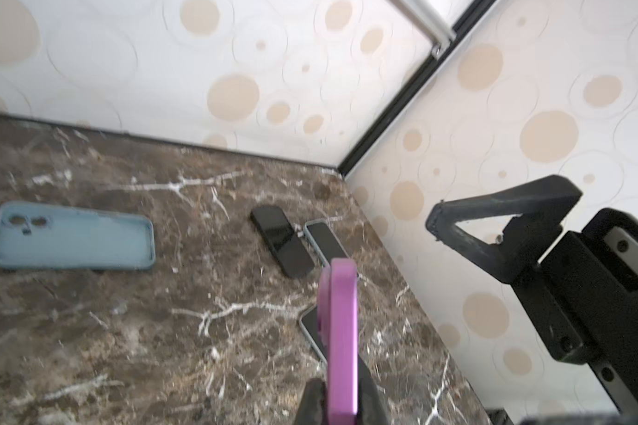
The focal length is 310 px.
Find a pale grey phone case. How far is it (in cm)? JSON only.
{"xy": [44, 237], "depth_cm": 35.4}
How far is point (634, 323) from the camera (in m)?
0.137
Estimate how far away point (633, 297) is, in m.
0.139
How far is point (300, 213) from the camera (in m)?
0.687
